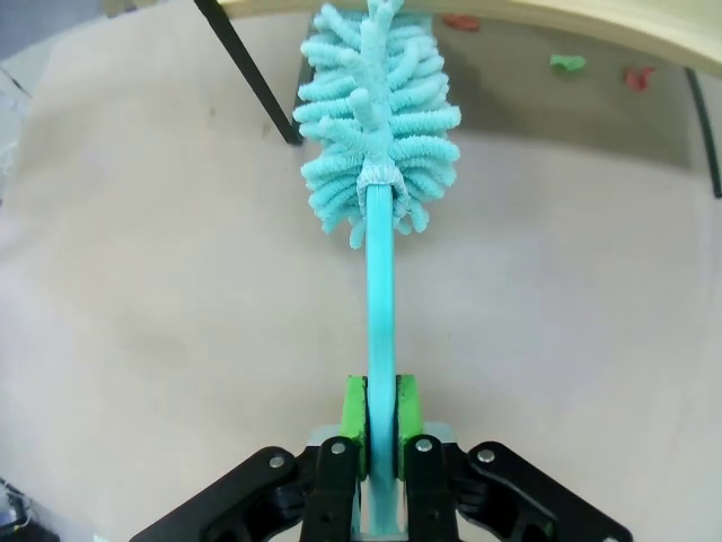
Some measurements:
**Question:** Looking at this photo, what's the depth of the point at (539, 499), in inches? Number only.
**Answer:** 3.2

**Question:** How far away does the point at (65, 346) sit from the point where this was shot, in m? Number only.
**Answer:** 0.326

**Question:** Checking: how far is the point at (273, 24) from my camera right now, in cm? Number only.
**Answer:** 34.2

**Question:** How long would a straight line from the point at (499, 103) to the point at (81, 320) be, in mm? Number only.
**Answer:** 427

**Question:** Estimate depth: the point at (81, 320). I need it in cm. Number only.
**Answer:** 32.7

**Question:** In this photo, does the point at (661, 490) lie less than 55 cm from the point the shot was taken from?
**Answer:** Yes

